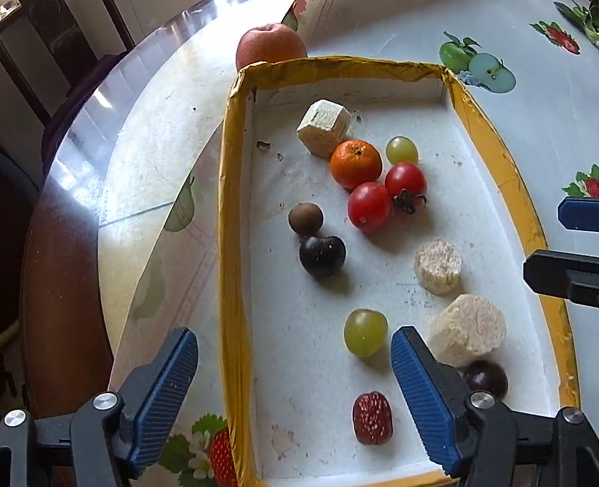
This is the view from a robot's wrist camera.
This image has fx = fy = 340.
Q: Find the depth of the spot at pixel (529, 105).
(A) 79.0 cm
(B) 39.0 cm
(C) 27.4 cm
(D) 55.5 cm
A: (C)
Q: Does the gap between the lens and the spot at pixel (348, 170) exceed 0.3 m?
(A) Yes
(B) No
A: (B)
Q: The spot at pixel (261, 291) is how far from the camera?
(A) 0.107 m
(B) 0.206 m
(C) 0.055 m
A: (B)
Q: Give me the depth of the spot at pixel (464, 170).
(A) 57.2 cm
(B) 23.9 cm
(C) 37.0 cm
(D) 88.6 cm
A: (B)
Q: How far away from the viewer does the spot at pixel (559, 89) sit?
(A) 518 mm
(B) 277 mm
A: (B)
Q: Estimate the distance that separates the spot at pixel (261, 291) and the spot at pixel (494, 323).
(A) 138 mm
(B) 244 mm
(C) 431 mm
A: (A)
